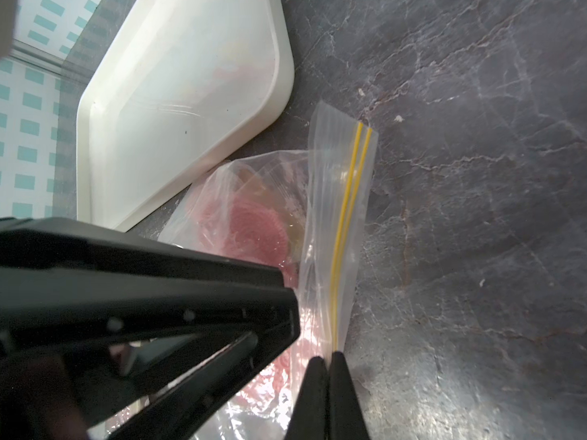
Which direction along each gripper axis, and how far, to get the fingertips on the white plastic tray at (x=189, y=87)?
left 5.4 in, up 3.2 in, forward 9.3 in
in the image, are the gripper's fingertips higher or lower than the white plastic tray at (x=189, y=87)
lower
